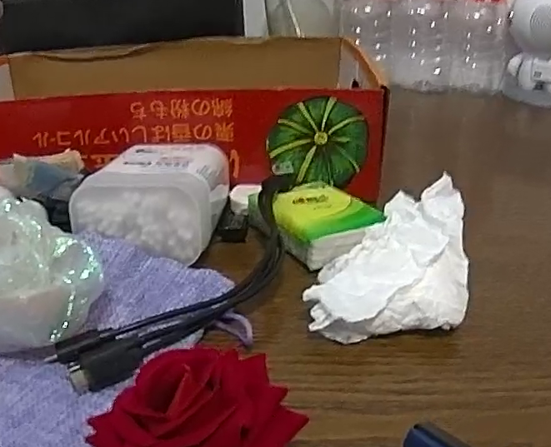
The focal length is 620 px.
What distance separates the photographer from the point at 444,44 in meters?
0.685

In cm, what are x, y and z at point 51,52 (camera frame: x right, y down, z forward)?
(-21.7, -17.4, 57.1)

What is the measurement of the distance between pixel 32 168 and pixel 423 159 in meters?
0.289

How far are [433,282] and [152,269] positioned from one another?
0.123m

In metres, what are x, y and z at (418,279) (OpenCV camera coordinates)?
(0.059, 0.022, 0.252)

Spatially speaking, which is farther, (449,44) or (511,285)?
(449,44)

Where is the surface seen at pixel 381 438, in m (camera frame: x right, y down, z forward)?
(0.036, 0.070, 0.196)

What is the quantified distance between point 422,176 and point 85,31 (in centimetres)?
40.2

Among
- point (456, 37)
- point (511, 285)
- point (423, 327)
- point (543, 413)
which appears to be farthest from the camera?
point (456, 37)

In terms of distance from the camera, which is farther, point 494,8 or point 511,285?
point 494,8

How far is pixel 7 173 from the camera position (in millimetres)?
298

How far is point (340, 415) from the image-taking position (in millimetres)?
206

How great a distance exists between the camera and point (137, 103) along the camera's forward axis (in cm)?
36.0

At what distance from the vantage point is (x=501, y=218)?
362mm

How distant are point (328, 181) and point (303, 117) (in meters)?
0.043

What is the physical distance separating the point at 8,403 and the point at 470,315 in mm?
195

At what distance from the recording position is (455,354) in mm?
240

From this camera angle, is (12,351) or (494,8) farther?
(494,8)

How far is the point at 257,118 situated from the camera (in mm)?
365

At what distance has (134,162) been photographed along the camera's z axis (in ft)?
1.062

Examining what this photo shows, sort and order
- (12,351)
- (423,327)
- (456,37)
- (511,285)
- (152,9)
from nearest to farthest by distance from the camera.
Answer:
1. (12,351)
2. (423,327)
3. (511,285)
4. (152,9)
5. (456,37)

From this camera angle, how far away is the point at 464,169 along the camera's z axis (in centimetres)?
44.5

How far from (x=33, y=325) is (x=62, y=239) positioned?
38 mm
